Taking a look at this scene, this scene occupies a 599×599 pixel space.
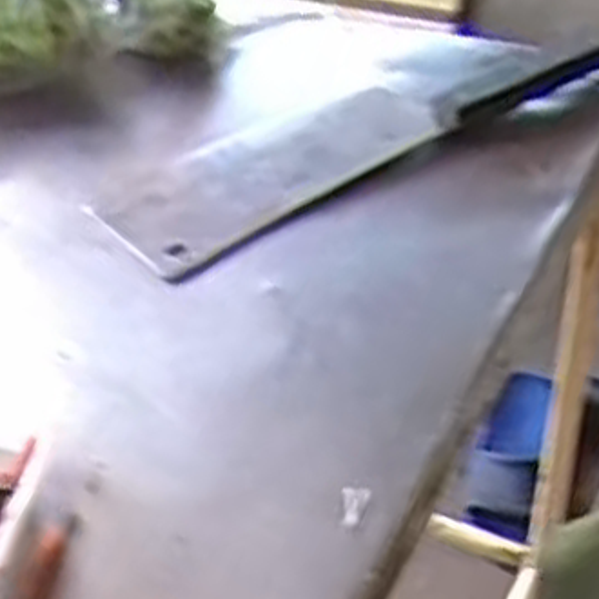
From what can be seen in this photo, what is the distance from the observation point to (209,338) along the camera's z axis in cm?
67.9

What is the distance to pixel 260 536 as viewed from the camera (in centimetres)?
59.4

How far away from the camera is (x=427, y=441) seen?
0.632 meters

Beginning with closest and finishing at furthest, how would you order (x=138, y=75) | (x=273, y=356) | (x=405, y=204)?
(x=273, y=356) → (x=405, y=204) → (x=138, y=75)

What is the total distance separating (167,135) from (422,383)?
0.353 metres

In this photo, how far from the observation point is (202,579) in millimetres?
579

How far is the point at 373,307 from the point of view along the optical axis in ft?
2.281

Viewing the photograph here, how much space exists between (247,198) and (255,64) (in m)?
0.289

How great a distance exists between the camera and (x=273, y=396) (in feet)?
2.163

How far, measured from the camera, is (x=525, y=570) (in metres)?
1.151

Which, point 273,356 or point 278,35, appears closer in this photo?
point 273,356

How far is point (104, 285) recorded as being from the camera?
2.319ft

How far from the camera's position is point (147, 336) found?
673mm

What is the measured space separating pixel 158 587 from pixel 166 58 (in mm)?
435

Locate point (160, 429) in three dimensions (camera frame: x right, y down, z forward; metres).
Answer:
(-0.069, 0.065, 0.637)

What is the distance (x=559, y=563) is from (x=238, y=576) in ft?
0.781

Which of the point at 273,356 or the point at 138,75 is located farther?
the point at 138,75

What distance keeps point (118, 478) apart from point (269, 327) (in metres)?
0.128

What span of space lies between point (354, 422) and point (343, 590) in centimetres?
10.3

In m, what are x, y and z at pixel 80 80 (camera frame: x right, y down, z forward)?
(-0.162, -0.162, 0.943)

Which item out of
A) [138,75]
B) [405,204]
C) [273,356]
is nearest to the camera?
[273,356]

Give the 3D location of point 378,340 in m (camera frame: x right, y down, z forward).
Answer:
(0.041, 0.022, 0.681)
